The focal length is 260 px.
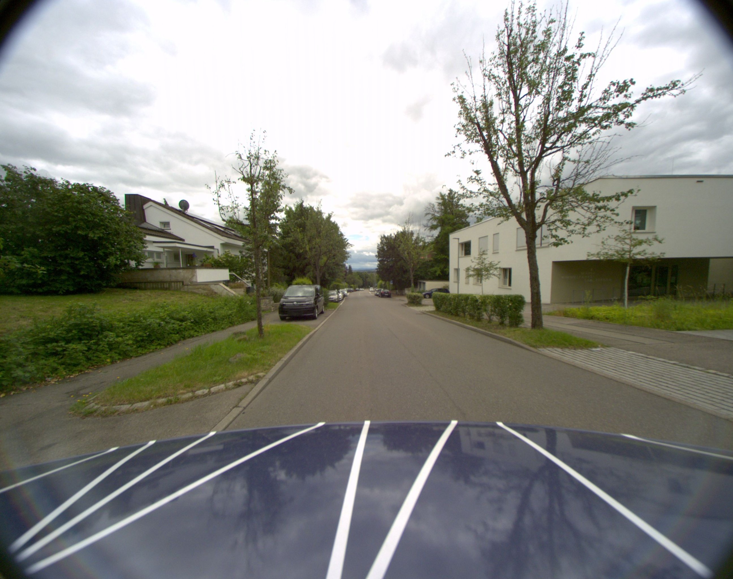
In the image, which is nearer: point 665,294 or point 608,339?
point 608,339

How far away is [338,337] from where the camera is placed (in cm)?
886

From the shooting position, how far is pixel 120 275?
13.7 metres

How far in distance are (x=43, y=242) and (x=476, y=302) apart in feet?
61.2

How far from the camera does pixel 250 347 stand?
275 inches

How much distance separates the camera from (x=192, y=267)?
18.0 m

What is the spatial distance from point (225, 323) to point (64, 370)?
231 inches

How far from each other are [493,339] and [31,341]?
10822 millimetres

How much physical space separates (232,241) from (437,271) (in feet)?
114

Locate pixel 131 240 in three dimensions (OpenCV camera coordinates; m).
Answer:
(-11.34, -2.49, 12.35)

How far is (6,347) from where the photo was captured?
4.49m

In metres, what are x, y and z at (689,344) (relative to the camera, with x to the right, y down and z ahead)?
(8.41, 1.37, 6.72)

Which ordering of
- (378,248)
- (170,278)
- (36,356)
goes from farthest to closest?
(378,248), (170,278), (36,356)

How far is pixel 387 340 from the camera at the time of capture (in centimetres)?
820

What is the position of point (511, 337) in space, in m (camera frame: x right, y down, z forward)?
(4.25, 1.33, 7.62)

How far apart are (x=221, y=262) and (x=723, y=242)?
32671 mm

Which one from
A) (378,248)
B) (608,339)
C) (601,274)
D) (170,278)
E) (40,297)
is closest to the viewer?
(608,339)

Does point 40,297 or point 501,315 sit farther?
point 40,297

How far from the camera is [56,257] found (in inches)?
409

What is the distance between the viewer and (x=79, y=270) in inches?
419

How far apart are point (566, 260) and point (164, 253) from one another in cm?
2894

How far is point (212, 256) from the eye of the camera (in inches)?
866
